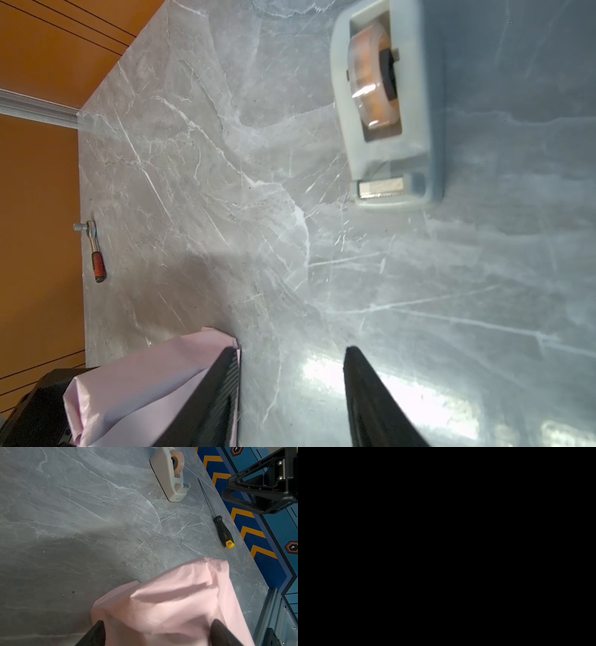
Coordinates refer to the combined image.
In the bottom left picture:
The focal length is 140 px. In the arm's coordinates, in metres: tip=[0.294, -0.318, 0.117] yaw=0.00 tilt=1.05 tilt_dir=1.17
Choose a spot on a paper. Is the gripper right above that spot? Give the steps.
Paper: pixel (168, 599)
Spot straight below the gripper: (157, 629)
Offset right in the picture ≈ -0.006 m (measured in the arm's xy plane; from this camera angle, the point appears right of the landing spot)
Offset up in the picture ≈ 0.015 m
Picture right, in the arm's axes = (cos(yaw), sin(yaw)) = (cos(0.00), sin(0.00)) = (1.000, 0.000)
Picture up, in the arm's axes = (-sin(yaw), cos(yaw)) = (0.000, 1.000)
Move = offset right · picture right + offset up · picture up = -0.006 · (1.000, 0.000) + 0.015 · (0.000, 1.000) = (-0.006, 0.015) m
Target = tip + move = (0.294, -0.318) + (-0.006, 0.015) = (0.288, -0.303) m
Length of the move = √((-0.006)² + 0.015²) = 0.016 m
Lined up (within 0.02 m)? 0.016 < 0.02, so yes
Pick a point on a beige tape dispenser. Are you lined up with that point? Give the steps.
Beige tape dispenser: pixel (168, 472)
Spot straight below the gripper: (157, 629)
Offset right in the picture ≈ 0.083 m
Offset up in the picture ≈ 0.291 m
Picture right, in the arm's axes = (cos(yaw), sin(yaw)) = (cos(0.00), sin(0.00)) = (1.000, 0.000)
Picture up, in the arm's axes = (-sin(yaw), cos(yaw)) = (0.000, 1.000)
Move = offset right · picture right + offset up · picture up = 0.083 · (1.000, 0.000) + 0.291 · (0.000, 1.000) = (0.083, 0.291) m
Target = tip + move = (0.294, -0.318) + (0.083, 0.291) = (0.377, -0.027) m
Length of the move = √(0.083² + 0.291²) = 0.303 m
Lined up (within 0.02 m)? 0.303 ≥ 0.02, so no
